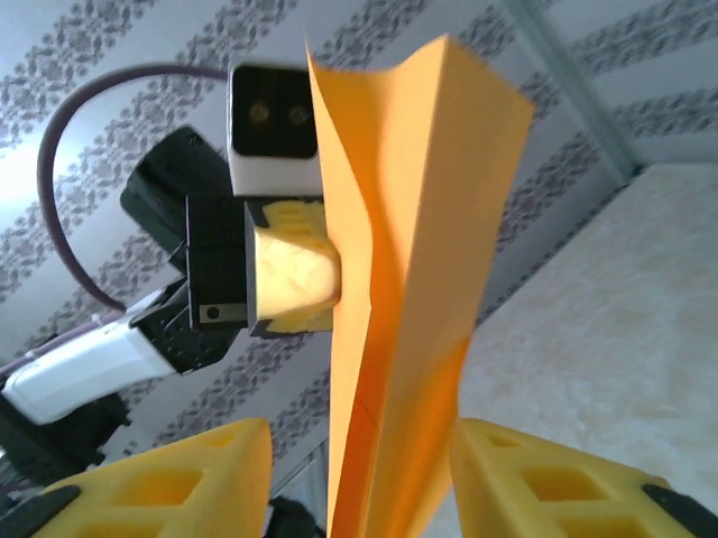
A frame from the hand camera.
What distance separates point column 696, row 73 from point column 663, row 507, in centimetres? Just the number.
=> 72
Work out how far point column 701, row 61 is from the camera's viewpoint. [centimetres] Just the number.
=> 56
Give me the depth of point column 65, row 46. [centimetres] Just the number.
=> 64
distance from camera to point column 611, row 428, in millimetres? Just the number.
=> 450
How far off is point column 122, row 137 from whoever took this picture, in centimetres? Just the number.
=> 67
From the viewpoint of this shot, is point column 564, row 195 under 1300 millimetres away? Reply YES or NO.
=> YES.
